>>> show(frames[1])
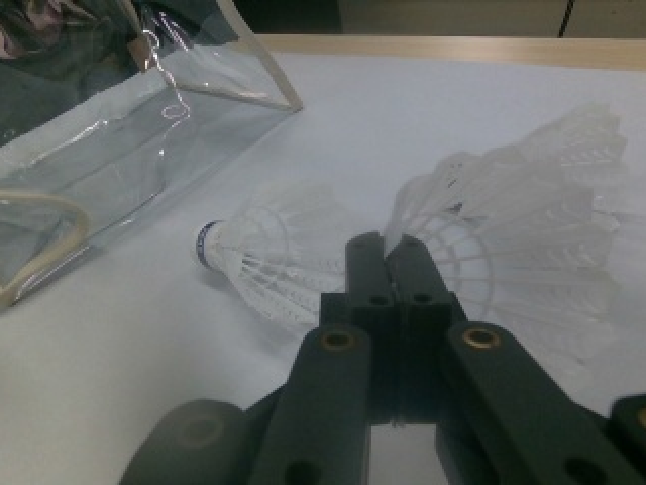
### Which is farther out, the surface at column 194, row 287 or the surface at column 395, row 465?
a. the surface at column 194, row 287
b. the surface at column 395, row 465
a

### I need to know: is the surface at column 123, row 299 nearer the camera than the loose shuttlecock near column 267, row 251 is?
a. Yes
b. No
b

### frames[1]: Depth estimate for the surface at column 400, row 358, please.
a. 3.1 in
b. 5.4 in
a

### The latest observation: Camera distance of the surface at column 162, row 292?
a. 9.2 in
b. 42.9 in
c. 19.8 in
a

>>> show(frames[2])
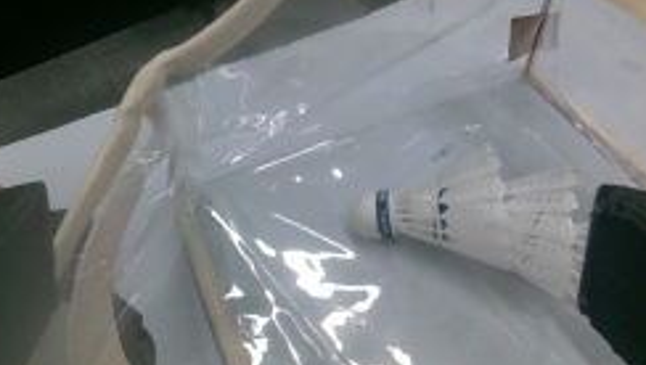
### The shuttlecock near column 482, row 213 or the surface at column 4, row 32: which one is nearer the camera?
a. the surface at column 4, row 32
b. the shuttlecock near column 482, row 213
b

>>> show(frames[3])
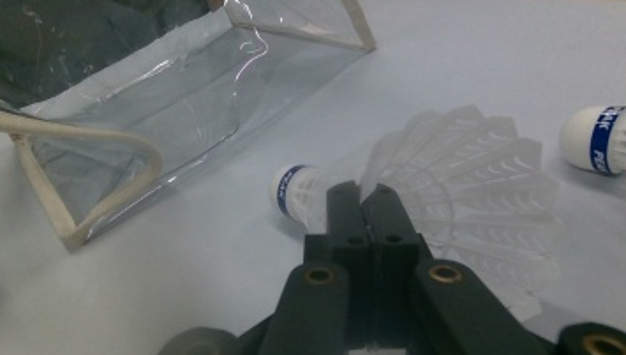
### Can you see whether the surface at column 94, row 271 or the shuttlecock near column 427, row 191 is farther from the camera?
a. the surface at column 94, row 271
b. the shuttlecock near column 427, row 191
a

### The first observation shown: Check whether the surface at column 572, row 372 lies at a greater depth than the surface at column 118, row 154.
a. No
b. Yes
a

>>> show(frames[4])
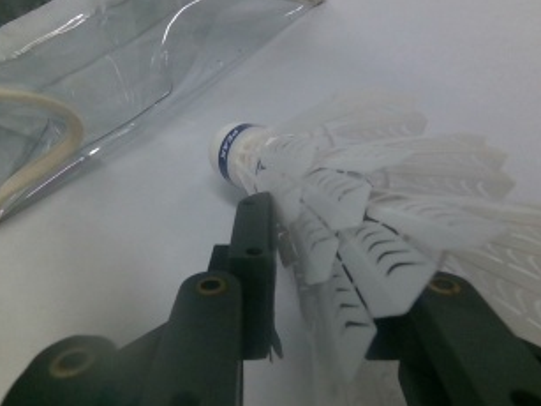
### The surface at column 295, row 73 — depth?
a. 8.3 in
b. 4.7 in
a

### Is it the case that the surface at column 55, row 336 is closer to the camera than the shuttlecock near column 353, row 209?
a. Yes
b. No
b

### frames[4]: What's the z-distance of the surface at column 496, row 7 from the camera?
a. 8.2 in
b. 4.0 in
a

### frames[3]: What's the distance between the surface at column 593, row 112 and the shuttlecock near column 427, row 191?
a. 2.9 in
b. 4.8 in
a

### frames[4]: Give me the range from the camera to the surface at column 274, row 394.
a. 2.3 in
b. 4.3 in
b

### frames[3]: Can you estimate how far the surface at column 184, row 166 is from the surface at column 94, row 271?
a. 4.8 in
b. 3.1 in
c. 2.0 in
b

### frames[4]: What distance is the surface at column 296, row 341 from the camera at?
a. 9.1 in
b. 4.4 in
b

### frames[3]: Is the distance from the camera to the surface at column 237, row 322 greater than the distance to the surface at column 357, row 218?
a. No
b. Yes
b

